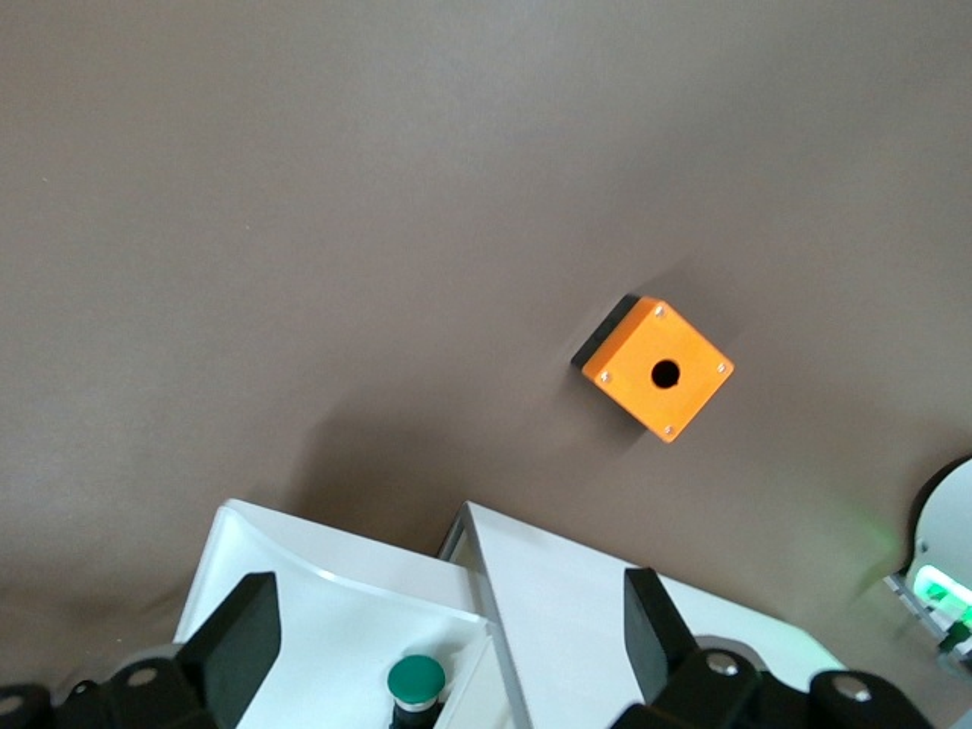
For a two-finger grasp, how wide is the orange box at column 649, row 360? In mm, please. 98
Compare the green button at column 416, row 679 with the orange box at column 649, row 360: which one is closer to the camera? green button
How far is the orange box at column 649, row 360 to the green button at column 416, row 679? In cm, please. 24.9
